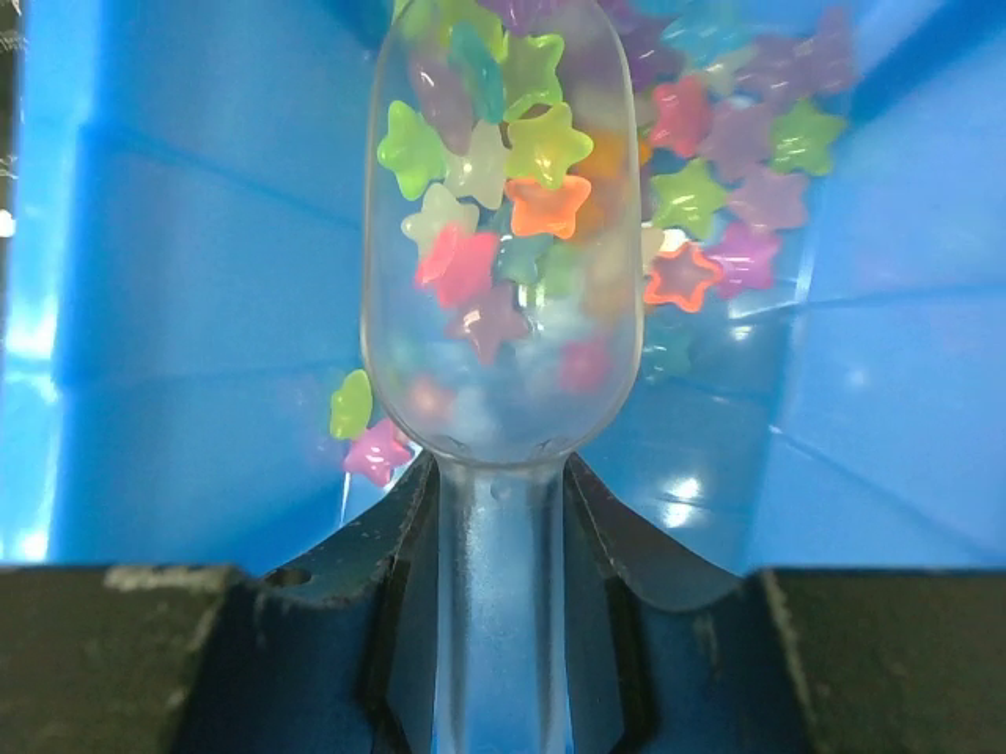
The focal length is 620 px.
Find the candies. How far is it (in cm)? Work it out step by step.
Location: (543, 150)
Endpoints: (506, 167), (586, 133)
Size in pixels = √((586 − 506)² + (167 − 133)²) = 87 px
Real size ≈ 1.9 cm
Distance from the camera = focal length × real size / size in pixels = 620 × 1.9 / 87 = 13.5 cm
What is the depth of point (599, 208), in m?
0.135
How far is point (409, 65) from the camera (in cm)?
13.3
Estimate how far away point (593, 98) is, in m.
0.136
